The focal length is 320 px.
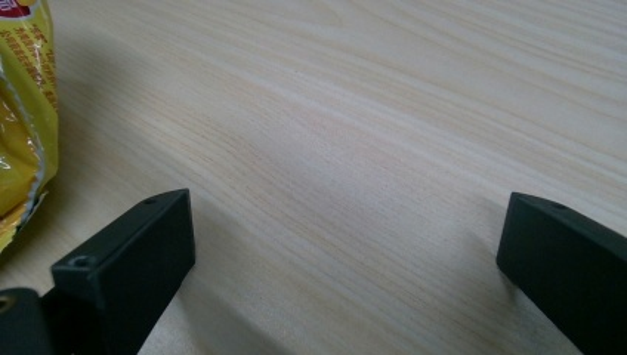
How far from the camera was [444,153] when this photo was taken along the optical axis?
116mm

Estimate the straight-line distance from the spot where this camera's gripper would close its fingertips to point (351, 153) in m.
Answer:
0.02

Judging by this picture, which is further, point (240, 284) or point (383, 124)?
point (383, 124)

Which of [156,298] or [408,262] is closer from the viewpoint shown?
[156,298]

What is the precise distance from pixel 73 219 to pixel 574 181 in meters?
0.17

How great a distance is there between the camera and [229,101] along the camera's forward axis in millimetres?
126

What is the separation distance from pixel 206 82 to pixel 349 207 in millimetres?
78

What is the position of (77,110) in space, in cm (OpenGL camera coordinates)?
(-9.2, 2.6, -12.5)

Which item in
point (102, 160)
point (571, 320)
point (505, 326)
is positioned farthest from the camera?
point (102, 160)

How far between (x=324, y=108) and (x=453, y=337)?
87 millimetres

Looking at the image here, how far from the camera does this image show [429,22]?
146mm

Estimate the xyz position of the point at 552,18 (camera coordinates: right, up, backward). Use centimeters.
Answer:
(11.1, 7.4, -14.8)

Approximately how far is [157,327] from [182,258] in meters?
0.03

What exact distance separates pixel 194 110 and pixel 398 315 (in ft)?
0.33

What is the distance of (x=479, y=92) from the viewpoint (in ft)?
0.42

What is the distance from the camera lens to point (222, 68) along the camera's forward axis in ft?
0.44

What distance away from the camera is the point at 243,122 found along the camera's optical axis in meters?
0.12

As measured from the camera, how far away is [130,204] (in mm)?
107

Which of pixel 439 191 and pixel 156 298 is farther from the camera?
pixel 439 191

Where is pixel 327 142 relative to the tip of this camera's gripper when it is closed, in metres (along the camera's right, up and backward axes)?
(-0.004, 0.019, -0.005)

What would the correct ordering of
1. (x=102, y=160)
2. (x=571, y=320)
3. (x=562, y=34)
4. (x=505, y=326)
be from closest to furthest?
(x=571, y=320) < (x=505, y=326) < (x=102, y=160) < (x=562, y=34)

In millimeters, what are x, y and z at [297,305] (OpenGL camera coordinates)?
(-4, -37, -93)

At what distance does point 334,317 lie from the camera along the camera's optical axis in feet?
0.30

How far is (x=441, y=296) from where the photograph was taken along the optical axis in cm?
9.4

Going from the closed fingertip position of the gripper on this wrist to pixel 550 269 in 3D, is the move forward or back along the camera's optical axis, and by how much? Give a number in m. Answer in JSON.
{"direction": "back", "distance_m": 0.044}

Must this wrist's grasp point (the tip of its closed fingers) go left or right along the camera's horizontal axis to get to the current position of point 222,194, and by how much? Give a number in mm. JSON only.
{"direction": "left", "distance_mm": 39}

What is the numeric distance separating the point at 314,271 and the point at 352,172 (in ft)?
0.12
